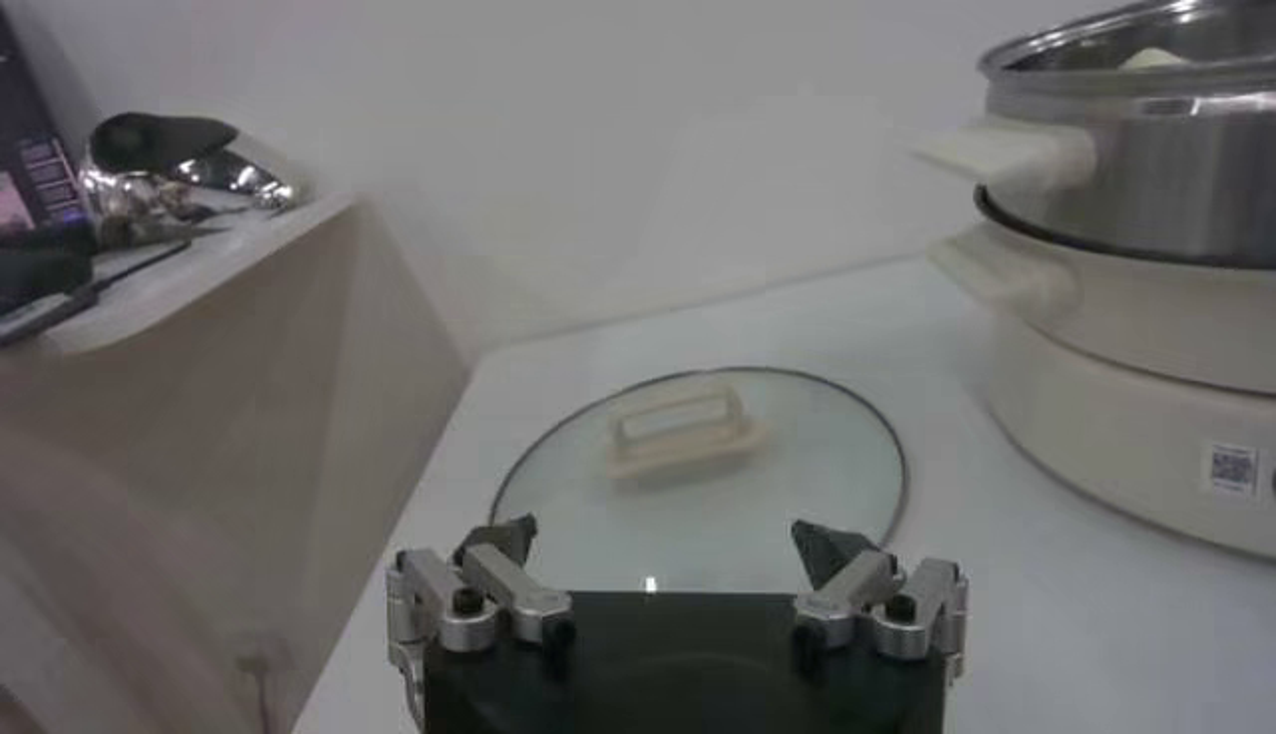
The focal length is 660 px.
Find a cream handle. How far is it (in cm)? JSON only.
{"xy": [1007, 154], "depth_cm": 28.2}
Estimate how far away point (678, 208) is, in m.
0.677
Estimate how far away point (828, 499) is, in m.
0.406
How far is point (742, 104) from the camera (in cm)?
62.8
